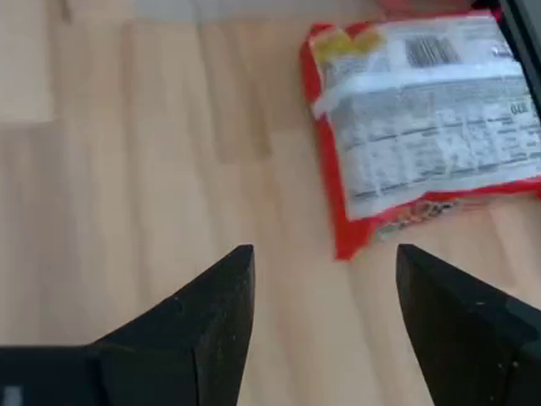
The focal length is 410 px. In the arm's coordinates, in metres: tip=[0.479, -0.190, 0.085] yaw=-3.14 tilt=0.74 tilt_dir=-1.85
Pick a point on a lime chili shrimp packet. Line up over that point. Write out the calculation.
Lime chili shrimp packet: at (429, 132)
Where the gripper would land: (270, 289)
Offset right in the image ≈ 0.066 m
Offset up in the image ≈ 0.069 m
Image right, in the arm's axes = (cos(yaw), sin(yaw)) = (cos(-3.14), sin(-3.14)) = (-1.000, -0.002)
Image up, in the arm's axes = (-sin(yaw), cos(yaw)) = (0.002, -1.000)
Move = offset right · image right + offset up · image up = 0.066 · (-1.000, -0.002) + 0.069 · (0.002, -1.000) = (-0.066, -0.069) m
Goal = tip + move = (0.479, -0.190) + (-0.066, -0.069) = (0.413, -0.259) m
Length of the move = √((-0.066)² + (-0.069)²) = 0.095 m
Lined up before the move (within 0.02 m)? 0.095 ≥ 0.02, so no
